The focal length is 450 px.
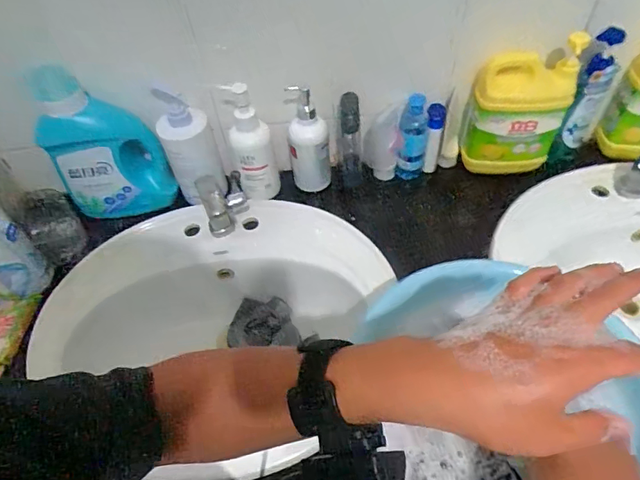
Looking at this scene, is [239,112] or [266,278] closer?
[239,112]

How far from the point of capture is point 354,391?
0.907 ft

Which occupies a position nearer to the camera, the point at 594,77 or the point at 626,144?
the point at 594,77

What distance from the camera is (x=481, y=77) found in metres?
0.701

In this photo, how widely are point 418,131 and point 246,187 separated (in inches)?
12.34

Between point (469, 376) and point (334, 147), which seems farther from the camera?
point (334, 147)

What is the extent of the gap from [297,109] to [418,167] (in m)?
0.248

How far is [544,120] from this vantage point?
0.726 m

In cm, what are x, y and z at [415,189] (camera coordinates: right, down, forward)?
(18.9, -10.0, 89.2)

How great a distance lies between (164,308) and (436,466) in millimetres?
508

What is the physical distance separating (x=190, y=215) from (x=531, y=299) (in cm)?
62.2

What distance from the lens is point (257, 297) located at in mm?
799

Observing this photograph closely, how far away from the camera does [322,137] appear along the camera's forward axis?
74.9 centimetres

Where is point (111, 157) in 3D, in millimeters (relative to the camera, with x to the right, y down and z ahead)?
(-333, -132, 722)

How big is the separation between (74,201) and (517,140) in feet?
2.519

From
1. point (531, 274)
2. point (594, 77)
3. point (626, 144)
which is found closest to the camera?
point (531, 274)

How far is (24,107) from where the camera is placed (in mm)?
664

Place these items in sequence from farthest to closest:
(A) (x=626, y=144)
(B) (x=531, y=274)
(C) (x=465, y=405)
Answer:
(A) (x=626, y=144) > (B) (x=531, y=274) > (C) (x=465, y=405)

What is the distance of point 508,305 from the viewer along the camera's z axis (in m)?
0.302

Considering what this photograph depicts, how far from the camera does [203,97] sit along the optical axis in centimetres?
74.9

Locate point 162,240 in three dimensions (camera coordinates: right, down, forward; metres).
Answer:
(-0.269, 0.002, 0.775)

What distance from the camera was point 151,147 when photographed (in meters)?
0.735

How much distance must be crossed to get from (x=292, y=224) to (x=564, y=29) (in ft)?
1.825
